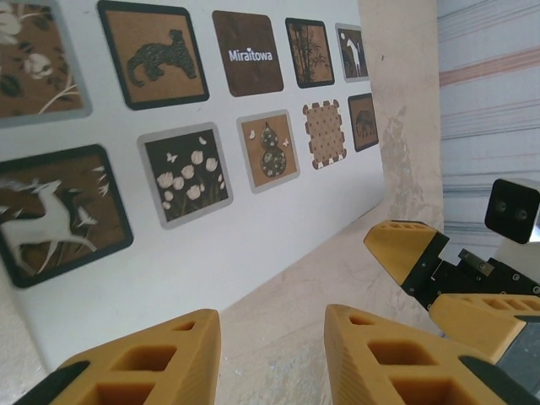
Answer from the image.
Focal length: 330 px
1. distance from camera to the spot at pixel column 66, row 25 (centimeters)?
10.8
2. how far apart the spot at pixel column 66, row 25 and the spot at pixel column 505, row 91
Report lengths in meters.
0.697
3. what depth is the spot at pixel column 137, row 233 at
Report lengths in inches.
5.0
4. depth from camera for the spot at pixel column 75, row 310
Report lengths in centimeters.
11.1
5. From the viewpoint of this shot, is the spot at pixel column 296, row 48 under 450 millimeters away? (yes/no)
Yes.
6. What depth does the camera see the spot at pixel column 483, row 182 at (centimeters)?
61.8
